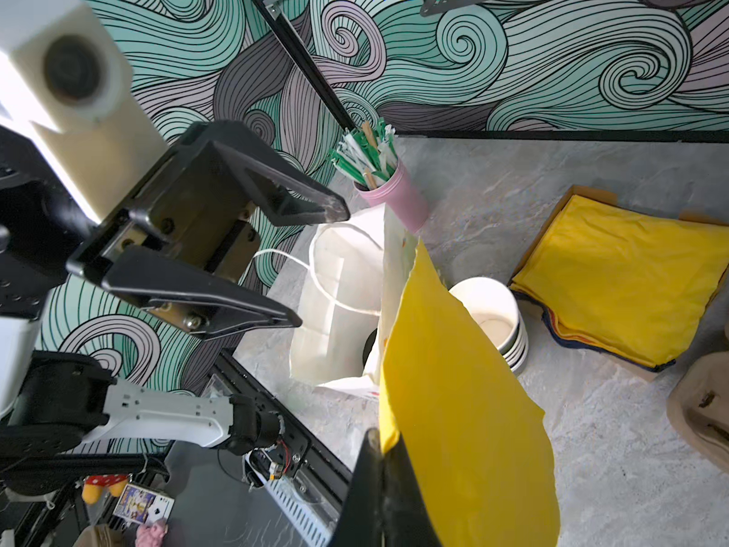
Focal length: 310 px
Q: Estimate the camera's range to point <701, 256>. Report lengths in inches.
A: 14.6 inches.
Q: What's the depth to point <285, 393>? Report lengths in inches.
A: Approximately 27.0 inches.
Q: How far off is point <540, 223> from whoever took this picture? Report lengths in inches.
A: 21.9 inches or so.
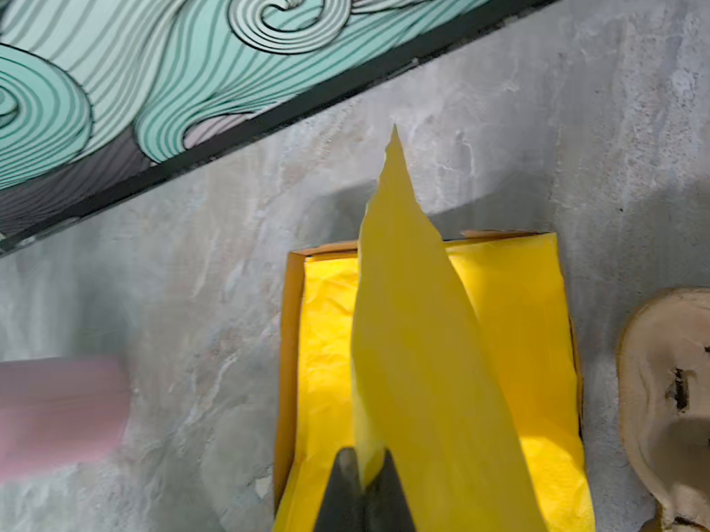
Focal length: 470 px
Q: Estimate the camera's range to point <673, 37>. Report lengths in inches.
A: 12.9 inches.
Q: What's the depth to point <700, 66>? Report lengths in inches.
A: Approximately 12.5 inches.
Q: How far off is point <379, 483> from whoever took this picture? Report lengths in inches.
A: 3.4 inches or so.
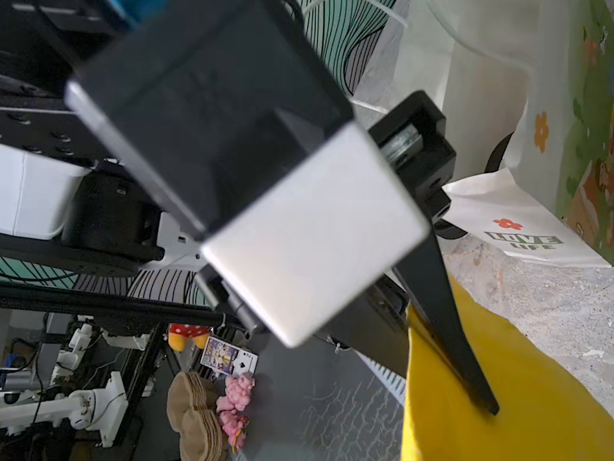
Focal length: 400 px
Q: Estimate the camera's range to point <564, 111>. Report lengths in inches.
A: 10.7 inches.
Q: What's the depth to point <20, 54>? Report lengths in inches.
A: Approximately 6.8 inches.
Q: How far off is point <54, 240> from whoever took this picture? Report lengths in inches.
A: 14.5 inches or so.
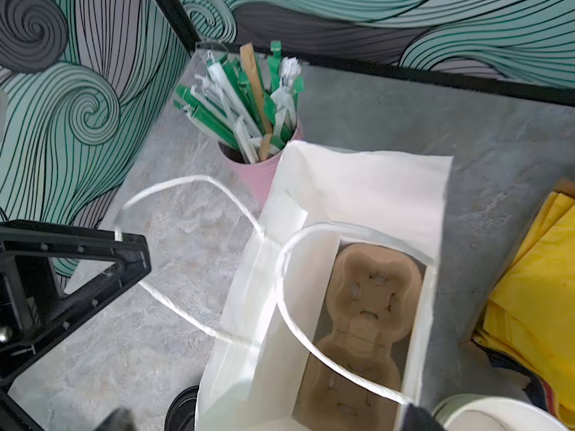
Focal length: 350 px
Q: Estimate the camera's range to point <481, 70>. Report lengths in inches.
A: 21.9 inches.
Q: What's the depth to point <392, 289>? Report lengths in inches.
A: Approximately 16.8 inches.
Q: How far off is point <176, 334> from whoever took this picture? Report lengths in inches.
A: 19.9 inches or so.
